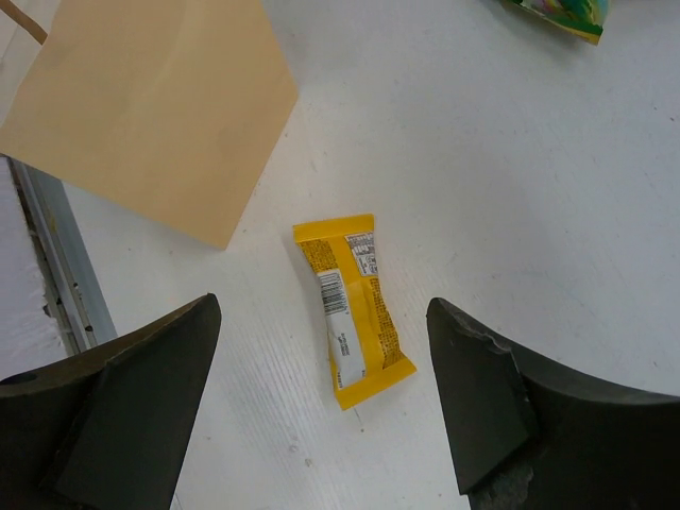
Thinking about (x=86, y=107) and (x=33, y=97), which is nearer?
(x=33, y=97)

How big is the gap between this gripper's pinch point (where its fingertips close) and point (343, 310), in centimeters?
14.9

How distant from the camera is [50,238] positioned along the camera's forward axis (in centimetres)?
36.8

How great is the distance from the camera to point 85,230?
36.0 cm

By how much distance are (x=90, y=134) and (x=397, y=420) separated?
10.63 inches

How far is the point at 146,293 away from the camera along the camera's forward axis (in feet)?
1.142

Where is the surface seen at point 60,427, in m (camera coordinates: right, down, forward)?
(-0.044, 0.026, 0.065)

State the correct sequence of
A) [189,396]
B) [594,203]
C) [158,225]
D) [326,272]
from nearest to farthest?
[189,396] → [326,272] → [594,203] → [158,225]

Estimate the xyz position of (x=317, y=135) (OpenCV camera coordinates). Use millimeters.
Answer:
(-20, -107, 353)

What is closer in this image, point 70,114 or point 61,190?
point 70,114

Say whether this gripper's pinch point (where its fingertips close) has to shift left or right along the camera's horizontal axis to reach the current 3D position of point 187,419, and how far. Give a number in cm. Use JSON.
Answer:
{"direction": "left", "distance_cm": 3.8}

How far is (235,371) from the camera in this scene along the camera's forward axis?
33.2 centimetres

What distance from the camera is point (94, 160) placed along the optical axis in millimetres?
188

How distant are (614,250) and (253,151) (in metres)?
0.290

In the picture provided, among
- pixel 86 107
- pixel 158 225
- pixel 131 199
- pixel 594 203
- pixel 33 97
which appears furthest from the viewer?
pixel 158 225

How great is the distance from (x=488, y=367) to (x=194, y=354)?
0.084 m

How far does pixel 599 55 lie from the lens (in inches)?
13.40

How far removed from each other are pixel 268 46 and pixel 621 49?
0.288 m

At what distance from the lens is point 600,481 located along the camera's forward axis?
2.25 inches

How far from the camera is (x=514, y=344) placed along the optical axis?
0.102 meters

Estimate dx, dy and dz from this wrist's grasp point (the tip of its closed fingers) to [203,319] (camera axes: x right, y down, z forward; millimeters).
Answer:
(-37, 2, -17)

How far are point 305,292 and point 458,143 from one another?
0.573 ft

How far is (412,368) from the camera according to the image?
1.027 ft

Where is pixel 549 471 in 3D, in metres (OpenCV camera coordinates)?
(0.033, 0.034, 0.066)

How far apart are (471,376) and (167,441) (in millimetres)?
78

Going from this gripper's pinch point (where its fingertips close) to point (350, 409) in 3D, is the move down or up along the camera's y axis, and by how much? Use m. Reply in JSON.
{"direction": "down", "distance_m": 0.098}
